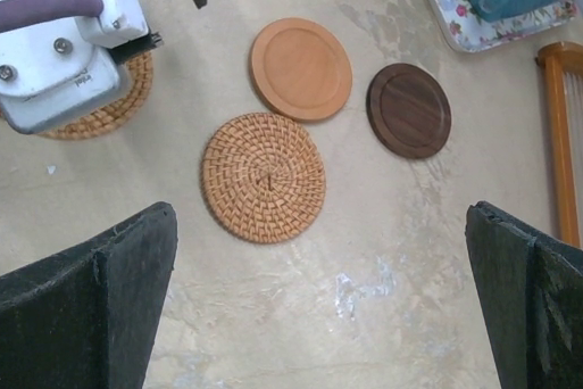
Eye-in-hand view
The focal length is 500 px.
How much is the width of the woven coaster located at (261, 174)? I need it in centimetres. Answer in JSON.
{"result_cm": 9.5}
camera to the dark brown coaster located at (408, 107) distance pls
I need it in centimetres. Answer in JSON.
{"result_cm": 44.5}
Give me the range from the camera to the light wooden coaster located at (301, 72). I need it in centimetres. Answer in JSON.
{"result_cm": 40.5}
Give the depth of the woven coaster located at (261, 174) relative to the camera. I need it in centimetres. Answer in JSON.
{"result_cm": 37.0}
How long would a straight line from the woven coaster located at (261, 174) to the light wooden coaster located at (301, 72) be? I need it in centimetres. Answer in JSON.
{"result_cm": 9.4}
